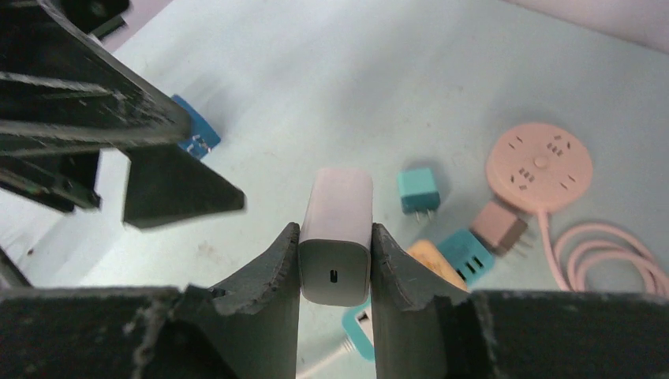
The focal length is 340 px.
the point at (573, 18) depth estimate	46.5 centimeters
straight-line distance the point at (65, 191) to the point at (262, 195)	25.5 centimeters
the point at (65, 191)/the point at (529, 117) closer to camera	the point at (65, 191)
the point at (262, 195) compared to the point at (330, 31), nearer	the point at (262, 195)
